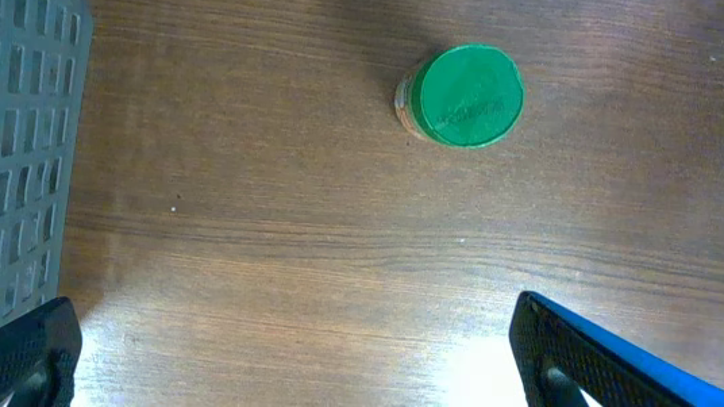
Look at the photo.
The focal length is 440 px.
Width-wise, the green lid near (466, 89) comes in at 7.0 cm.
